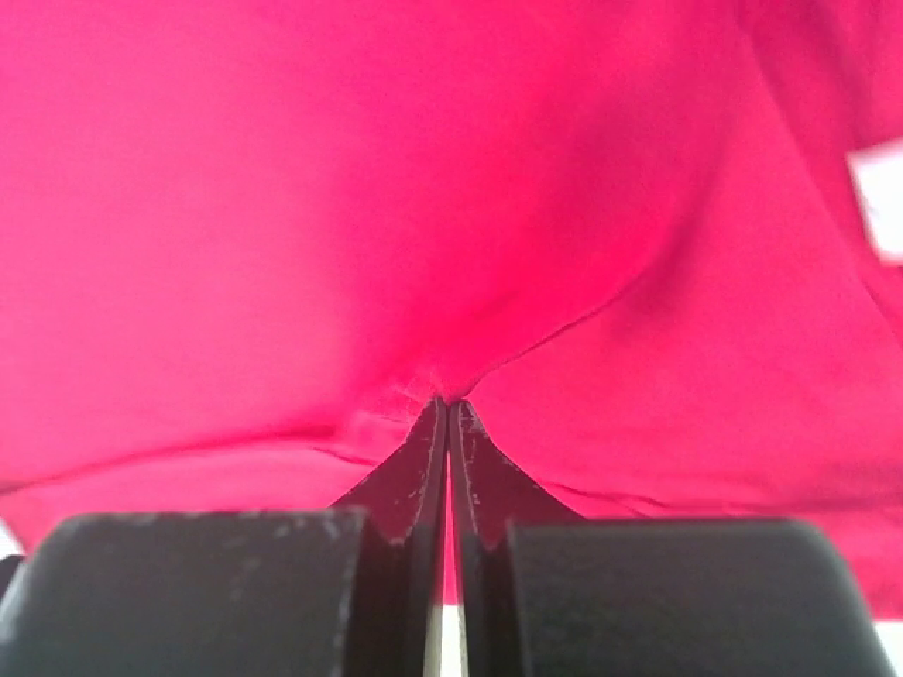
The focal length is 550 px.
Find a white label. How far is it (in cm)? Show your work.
Location: (883, 198)
Opposite edges: (875, 148), (875, 248)
Size in the image = 248 - 148 = 100 px
Real size ~ 2.5 cm
Depth = focal length * real size / size in the image = 550 * 2.5 / 100 = 13.8 cm
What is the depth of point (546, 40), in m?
0.158
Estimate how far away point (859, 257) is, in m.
0.143
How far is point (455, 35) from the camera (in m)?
0.168
